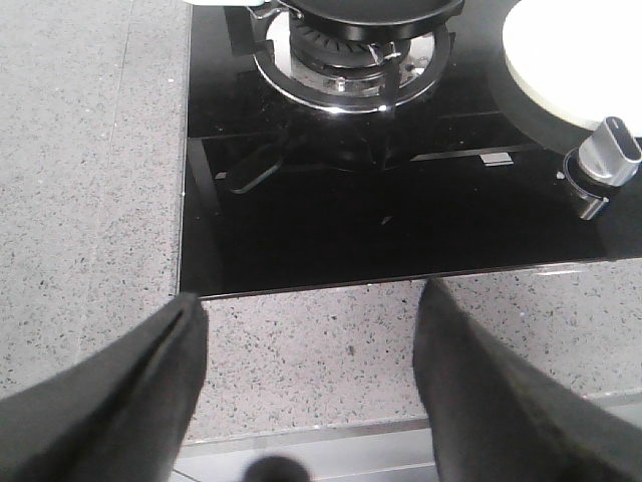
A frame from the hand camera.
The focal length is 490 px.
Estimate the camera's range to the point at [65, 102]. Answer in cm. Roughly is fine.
It's roughly 42cm from the lens.

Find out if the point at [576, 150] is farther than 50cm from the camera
nope

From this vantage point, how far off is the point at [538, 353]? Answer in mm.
The camera is 307mm from the point at [538, 353].

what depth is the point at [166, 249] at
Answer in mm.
347mm from the camera.

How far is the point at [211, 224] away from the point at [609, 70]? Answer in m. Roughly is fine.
Somewhere around 0.36m.

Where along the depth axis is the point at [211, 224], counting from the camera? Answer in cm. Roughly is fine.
35cm.

